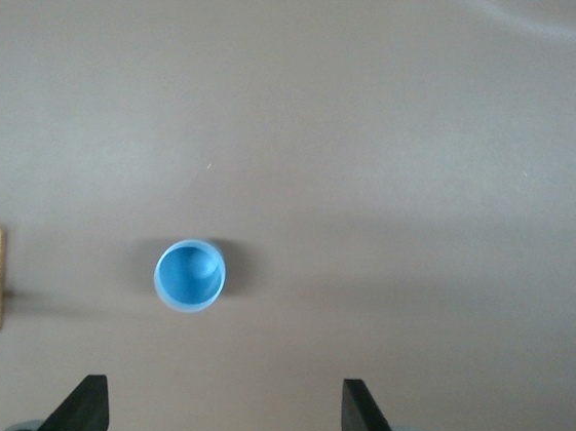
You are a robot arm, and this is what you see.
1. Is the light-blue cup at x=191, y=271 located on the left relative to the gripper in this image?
Yes
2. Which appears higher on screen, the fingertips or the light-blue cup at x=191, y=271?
The light-blue cup at x=191, y=271
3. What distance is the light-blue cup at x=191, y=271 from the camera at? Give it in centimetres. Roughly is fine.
Roughly 55 cm
